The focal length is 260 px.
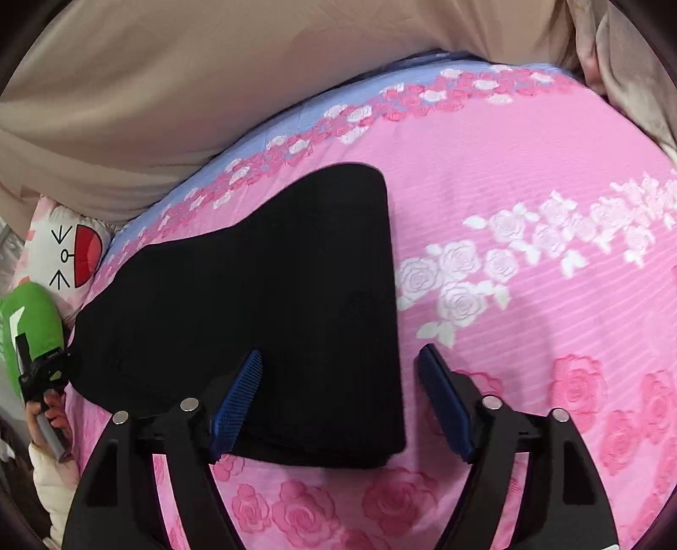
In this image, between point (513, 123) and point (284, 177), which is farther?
point (284, 177)

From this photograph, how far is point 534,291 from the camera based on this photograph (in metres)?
0.110

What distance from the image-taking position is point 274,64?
0.274 metres

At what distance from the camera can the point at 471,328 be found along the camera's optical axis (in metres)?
0.116

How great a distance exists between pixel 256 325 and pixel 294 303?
0.031 metres

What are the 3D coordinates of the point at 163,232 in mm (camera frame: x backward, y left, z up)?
(-380, 312, 92)

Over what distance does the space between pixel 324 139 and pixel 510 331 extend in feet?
0.985

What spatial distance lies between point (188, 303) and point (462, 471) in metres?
0.224

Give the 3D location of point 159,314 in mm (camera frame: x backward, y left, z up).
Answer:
(-207, 173, -29)

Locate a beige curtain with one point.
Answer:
(169, 85)

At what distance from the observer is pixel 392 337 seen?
128mm

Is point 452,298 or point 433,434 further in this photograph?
point 452,298

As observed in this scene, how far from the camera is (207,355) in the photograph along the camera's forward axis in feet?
0.532

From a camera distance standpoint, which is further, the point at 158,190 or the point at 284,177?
the point at 158,190

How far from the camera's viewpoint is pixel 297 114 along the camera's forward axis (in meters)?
0.383

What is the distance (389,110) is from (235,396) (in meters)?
0.343

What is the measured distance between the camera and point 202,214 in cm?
33.2

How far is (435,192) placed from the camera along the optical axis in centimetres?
17.4

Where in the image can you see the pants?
[271, 288]
